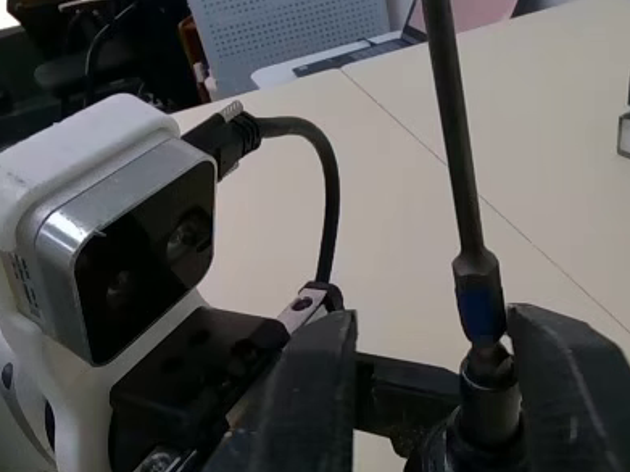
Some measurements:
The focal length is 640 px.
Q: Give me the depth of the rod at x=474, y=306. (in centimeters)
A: 9.4 centimeters.
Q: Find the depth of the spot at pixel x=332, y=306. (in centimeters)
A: 19.1 centimeters.
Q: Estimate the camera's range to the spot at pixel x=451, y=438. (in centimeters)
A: 11.5 centimeters.
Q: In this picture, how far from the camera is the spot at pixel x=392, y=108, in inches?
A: 25.4 inches.
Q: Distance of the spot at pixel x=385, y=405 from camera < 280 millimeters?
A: Yep.
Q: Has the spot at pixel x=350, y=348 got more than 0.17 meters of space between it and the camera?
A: Nope.
